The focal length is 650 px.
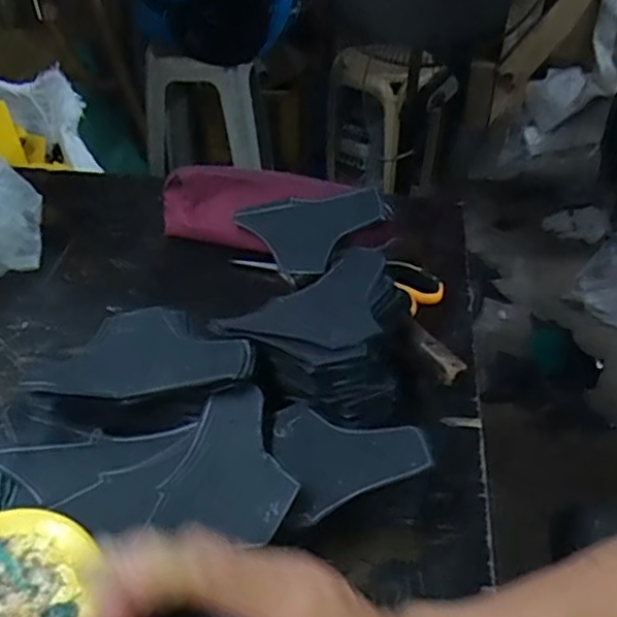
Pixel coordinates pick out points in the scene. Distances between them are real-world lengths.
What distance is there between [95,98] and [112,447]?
189.4 centimetres

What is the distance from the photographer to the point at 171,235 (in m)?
0.669

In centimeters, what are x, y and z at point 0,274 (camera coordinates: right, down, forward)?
(-29.5, -3.2, 62.0)

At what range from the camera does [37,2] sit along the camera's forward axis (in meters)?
2.073

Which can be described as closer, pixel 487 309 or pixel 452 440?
pixel 452 440

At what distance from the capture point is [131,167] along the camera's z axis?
2.099m

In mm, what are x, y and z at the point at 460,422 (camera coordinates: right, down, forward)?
(114, 85, 485)

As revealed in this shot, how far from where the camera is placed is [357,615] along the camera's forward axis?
0.247 m

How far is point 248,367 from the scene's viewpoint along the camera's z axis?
1.432ft

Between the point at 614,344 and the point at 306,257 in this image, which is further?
the point at 614,344

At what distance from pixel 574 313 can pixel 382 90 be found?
0.830 m

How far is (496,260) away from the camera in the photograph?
1849 mm

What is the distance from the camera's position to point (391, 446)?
420 mm

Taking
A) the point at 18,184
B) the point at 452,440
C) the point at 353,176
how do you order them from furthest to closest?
1. the point at 353,176
2. the point at 18,184
3. the point at 452,440

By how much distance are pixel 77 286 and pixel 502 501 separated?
99.4cm

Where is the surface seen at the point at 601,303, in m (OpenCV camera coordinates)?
(0.727, -0.012, 1.607)

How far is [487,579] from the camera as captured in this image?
39.7 centimetres

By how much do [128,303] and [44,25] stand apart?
1882mm

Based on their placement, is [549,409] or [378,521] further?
[549,409]

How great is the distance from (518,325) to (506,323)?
3.0cm

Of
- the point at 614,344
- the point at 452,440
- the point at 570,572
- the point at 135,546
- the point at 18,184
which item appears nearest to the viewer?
the point at 135,546

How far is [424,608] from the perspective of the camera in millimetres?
298

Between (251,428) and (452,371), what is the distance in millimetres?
166
